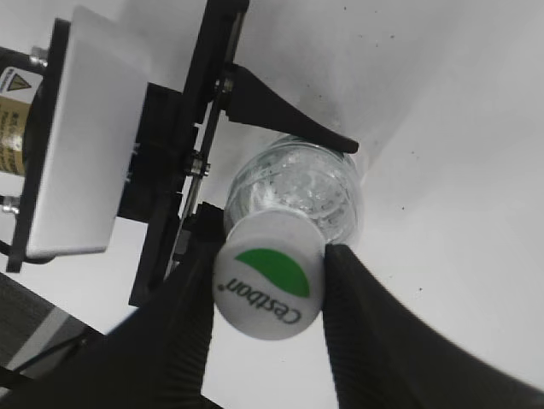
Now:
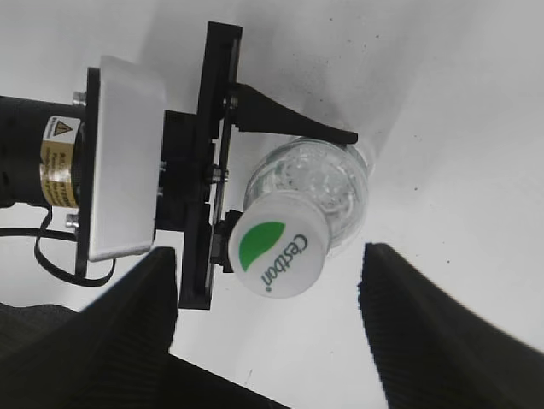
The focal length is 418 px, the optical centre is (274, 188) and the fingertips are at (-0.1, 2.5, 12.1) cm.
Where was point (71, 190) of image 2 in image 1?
[20, 158]
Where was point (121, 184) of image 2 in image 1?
[79, 170]
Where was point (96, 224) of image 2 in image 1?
[41, 214]
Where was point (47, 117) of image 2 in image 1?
[3, 67]
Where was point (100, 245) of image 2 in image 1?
[42, 241]
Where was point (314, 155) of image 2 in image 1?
[310, 165]
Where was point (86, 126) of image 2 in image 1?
[44, 90]
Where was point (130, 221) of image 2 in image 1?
[85, 216]
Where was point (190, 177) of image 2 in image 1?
[166, 166]
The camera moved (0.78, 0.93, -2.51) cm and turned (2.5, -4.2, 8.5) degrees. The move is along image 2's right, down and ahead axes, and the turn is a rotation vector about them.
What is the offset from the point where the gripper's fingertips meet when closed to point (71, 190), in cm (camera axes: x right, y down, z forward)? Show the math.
In image 1: (20, 158)
Lens distortion: small
With the camera's turn undone = (20, 158) rotated by (-2.5, 4.2, -8.5) degrees = (60, 211)
Parallax in y = 211 - 190 = 21 px
Pixels from centre = 211 - 188 = 23 px
Depth = (focal length * move down - pixels from centre * move ahead) / parallax = (418 * 0.93 - 23 * (-2.51)) / 21 = (388.74 - (-57.73)) / 21 = 446.47 / 21 = 21.3 cm
Right of the camera = (x - centre x) * depth / focal length = (71 - 274) * 21.3 / 418 = -10.3 cm
Down from the camera = (y - centre y) * depth / focal length = (190 - 188) * 21.3 / 418 = 0.1 cm
Offset = (right, down, depth) - fingertips = (-10.3, 0.1, 21.3) - (-0.1, 2.5, 12.1) = (-10.2, -2.4, 9.2) cm
If I closed now, would that point be between the fingertips? no
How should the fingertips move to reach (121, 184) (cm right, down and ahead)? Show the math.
In image 1: (79, 170)
Lens distortion: small
With the camera's turn undone = (79, 170) rotated by (-2.5, 4.2, -8.5) degrees = (116, 214)
Parallax in y = 214 - 184 = 30 px
Pixels from centre = 214 - 188 = 26 px
Depth = (focal length * move down - pixels from centre * move ahead) / parallax = (418 * 0.93 - 26 * (-2.51)) / 30 = (388.74 - (-65.26)) / 30 = 454 / 30 = 15.1 cm
Right of the camera = (x - centre x) * depth / focal length = (121 - 274) * 15.1 / 418 = -5.5 cm
Down from the camera = (y - centre y) * depth / focal length = (184 - 188) * 15.1 / 418 = -0.1 cm
Offset = (right, down, depth) - fingertips = (-5.5, -0.1, 15.1) - (-0.1, 2.5, 12.1) = (-5.4, -2.6, 3.0) cm
If I closed now, would that point be between the fingertips? no
